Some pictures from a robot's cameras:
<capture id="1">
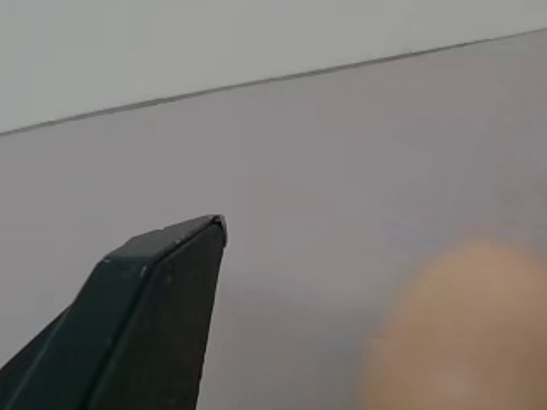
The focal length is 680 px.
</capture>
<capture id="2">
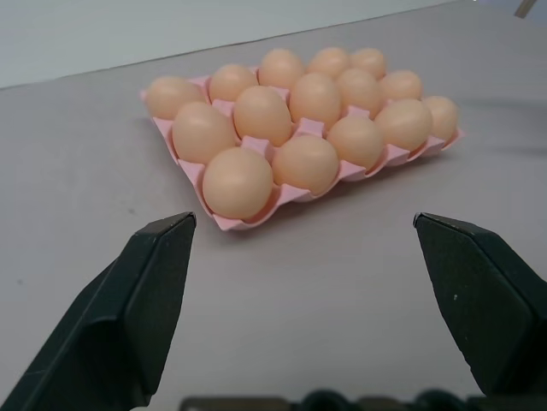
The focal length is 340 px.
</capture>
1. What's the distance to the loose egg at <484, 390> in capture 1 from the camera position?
9.6 centimetres
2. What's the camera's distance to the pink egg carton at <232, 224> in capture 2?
18.7 centimetres
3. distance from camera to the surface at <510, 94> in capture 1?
16.3 centimetres
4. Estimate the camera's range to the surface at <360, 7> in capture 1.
18.5 centimetres
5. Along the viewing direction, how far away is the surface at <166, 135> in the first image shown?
17.4 centimetres
